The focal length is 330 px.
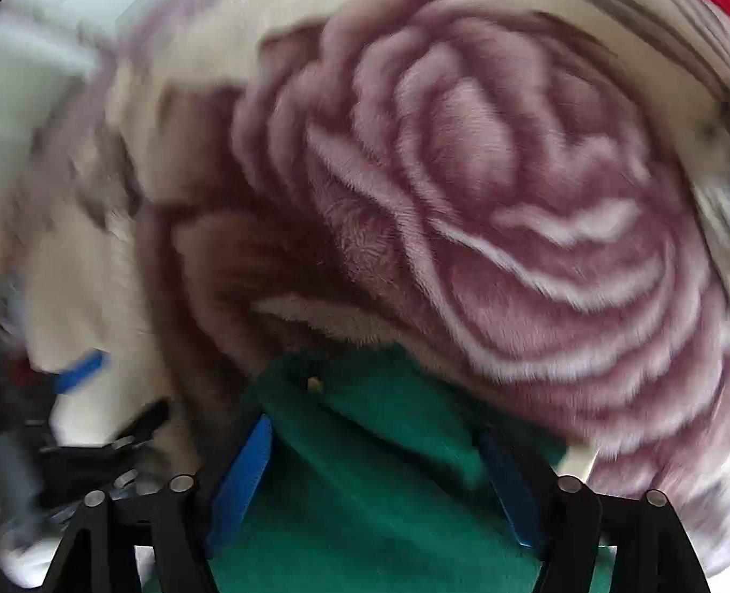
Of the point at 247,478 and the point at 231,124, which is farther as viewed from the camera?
the point at 231,124

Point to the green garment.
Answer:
[377, 528]

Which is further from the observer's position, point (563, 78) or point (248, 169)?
point (248, 169)

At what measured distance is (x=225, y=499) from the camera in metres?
0.066

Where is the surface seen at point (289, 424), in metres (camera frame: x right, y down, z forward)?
(-0.023, 0.038, 0.093)

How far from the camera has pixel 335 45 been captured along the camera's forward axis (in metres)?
0.098

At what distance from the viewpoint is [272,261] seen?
108 mm

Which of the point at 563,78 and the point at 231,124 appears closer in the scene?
the point at 563,78

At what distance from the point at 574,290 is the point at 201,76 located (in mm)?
178

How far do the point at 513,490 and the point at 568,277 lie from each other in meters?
0.057

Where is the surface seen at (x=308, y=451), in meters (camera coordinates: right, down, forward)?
(-0.017, 0.044, 0.088)

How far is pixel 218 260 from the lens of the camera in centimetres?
11.3

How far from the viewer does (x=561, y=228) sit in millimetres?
75

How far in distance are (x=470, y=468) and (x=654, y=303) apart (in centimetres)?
7.1

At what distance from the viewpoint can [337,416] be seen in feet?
0.314

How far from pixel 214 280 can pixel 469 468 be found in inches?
4.17

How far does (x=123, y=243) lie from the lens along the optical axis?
12.8cm

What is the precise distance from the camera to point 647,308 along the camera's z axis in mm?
67
